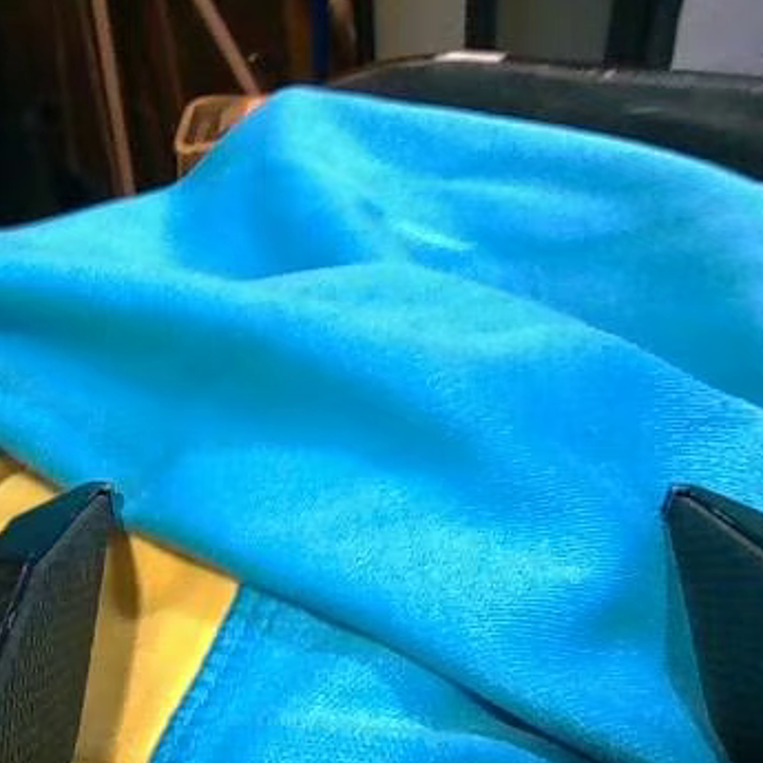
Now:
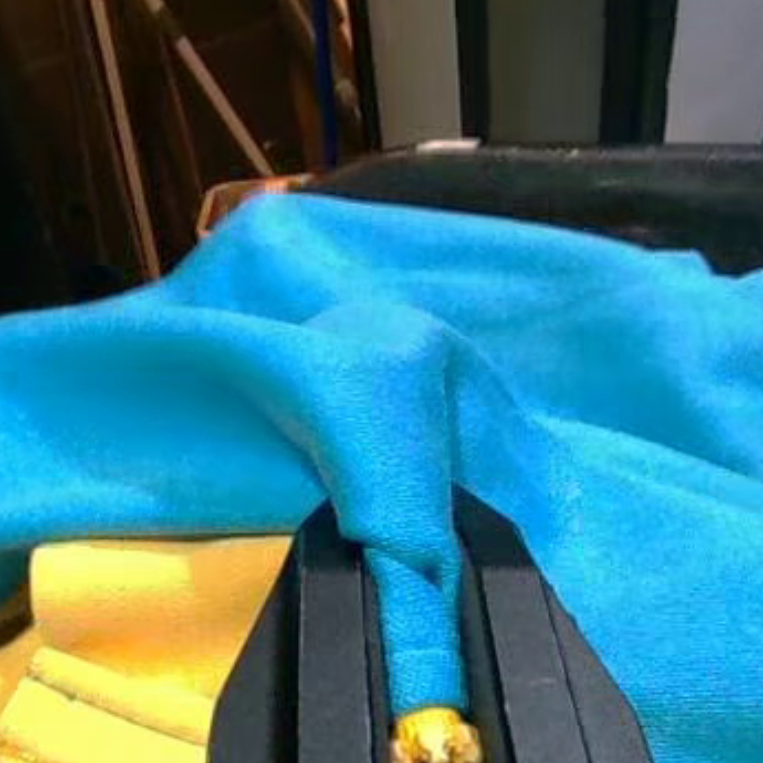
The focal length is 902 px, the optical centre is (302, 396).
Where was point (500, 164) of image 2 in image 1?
[527, 82]
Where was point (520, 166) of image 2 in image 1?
[549, 85]
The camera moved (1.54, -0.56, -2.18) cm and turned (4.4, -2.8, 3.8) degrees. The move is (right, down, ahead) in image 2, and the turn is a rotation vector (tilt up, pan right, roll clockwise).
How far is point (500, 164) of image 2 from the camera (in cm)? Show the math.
Match in image 1: (527, 82)
Lens distortion: small
Corrected for the turn = (527, 82) rotated by (-4.4, 2.8, -3.8) degrees = (549, 139)
Parallax in x = 549 - 500 = 49 px
Pixels from centre = 549 - 302 = 247 px
Depth = (focal length * move right - pixels from centre * move ahead) / parallax = (902 * 1.54 - 247 * (-2.18)) / 49 = (1389.08 - (-538.46)) / 49 = 1927.54 / 49 = 39.3 cm
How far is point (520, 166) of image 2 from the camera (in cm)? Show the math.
Match in image 1: (549, 85)
Lens distortion: small
Corrected for the turn = (549, 85) rotated by (-4.4, 2.8, -3.8) degrees = (572, 140)
Parallax in x = 572 - 520 = 52 px
Pixels from centre = 572 - 302 = 270 px
Depth = (focal length * move right - pixels from centre * move ahead) / parallax = (902 * 1.54 - 270 * (-2.18)) / 52 = (1389.08 - (-588.6)) / 52 = 1977.68 / 52 = 38.0 cm
